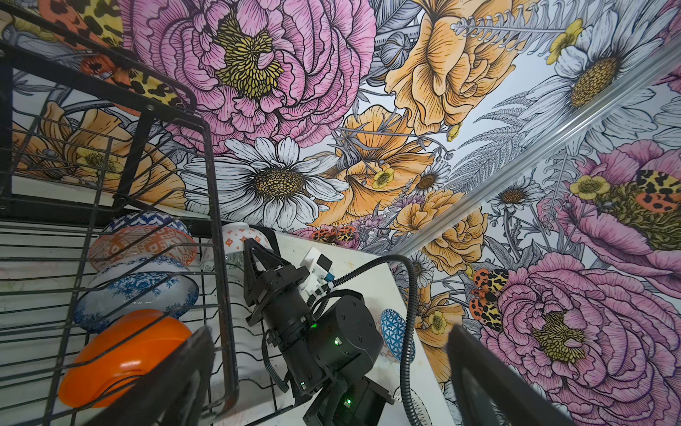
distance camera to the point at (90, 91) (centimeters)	21.8
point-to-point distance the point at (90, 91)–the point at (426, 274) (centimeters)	88.4
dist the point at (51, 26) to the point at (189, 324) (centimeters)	36.6
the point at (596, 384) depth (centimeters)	50.5
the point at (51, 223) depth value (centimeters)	30.7
